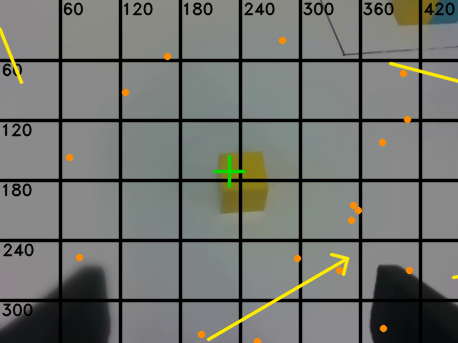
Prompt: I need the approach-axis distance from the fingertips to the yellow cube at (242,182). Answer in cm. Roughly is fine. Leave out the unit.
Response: 23

